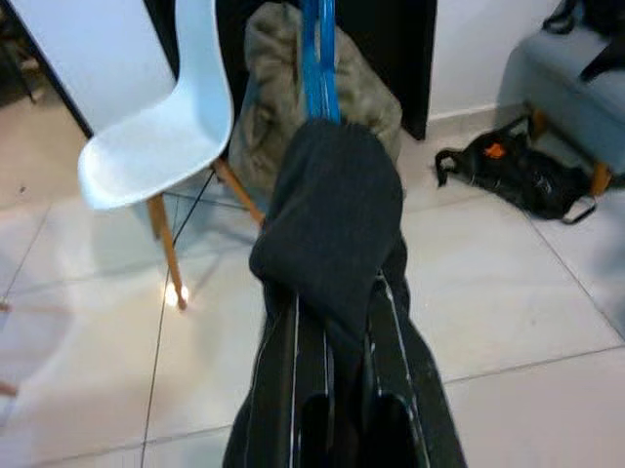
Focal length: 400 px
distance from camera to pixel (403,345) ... 7 cm
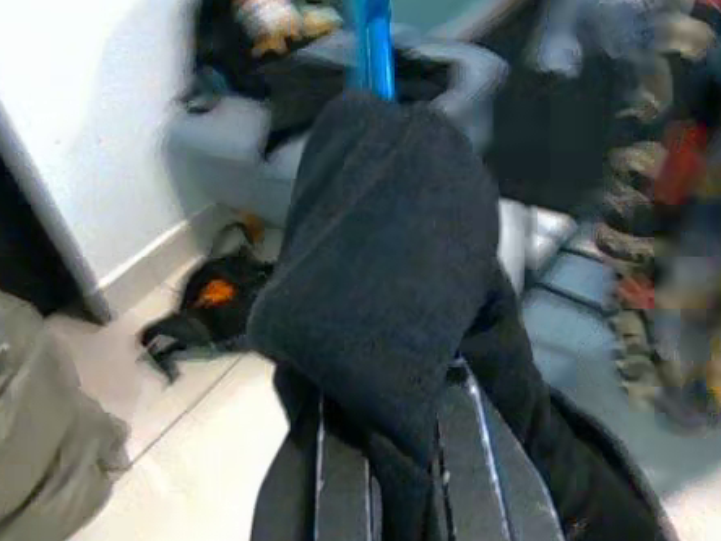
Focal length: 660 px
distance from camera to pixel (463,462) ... 7 cm
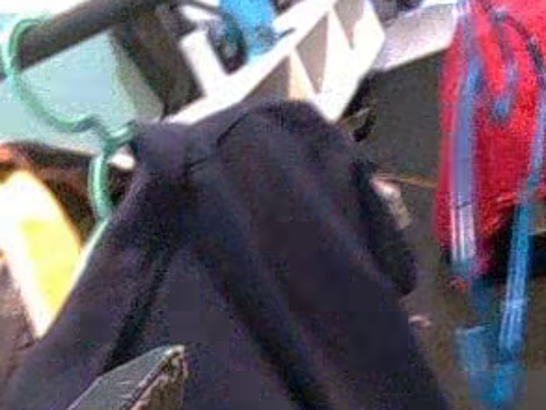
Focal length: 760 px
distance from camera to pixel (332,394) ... 40 cm
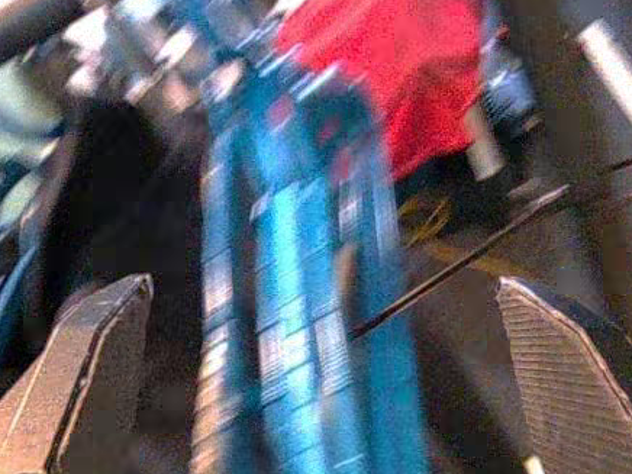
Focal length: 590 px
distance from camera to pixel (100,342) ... 8 cm
